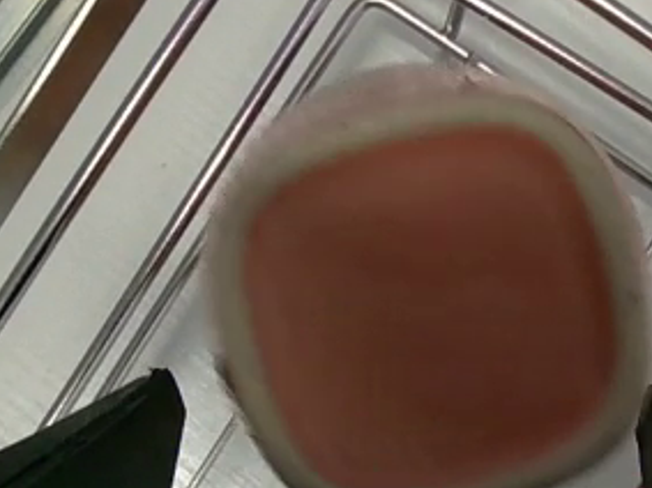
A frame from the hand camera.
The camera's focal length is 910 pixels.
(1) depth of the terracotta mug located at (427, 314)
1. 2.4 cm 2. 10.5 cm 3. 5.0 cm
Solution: 2. 10.5 cm
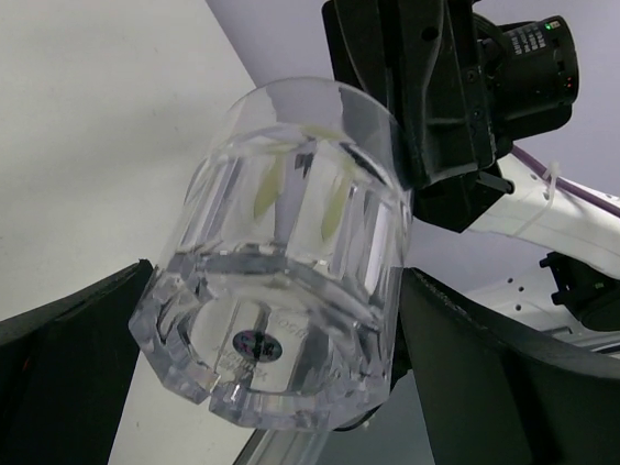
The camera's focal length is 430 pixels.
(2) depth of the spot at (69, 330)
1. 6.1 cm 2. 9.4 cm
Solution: 2. 9.4 cm
